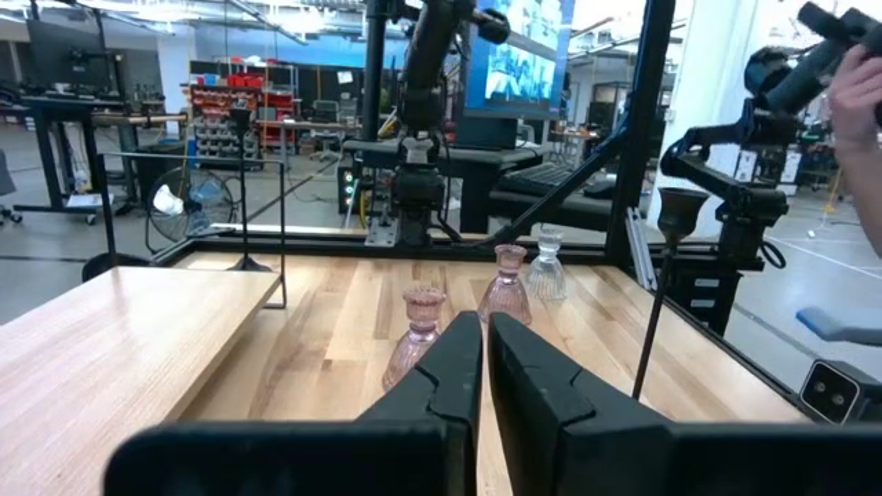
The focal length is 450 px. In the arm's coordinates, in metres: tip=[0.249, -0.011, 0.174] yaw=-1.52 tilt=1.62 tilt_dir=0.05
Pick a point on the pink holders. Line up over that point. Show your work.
Pink holders: pixel (416, 331)
Spot straight below the gripper: below the picture
Offset right in the picture: about -0.027 m
Offset up in the picture: about 0.259 m
Picture right, in the arm's axes = (cos(yaw), sin(yaw)) = (cos(-1.52), sin(-1.52)) = (0.051, -0.999)
Picture up, in the arm's axes = (-sin(yaw), cos(yaw)) = (0.999, 0.051)
Move = offset right * picture right + offset up * picture up = -0.027 * (0.051, -0.999) + 0.259 * (0.999, 0.051) = (0.257, 0.040) m
Target = tip + move = (0.249, -0.011) + (0.257, 0.040) = (0.506, 0.029) m
Length of the move = sqrt(0.257^2 + 0.040^2) = 0.260 m
Lined up before the move (within 0.02 m)? 0.260 >= 0.02, so no
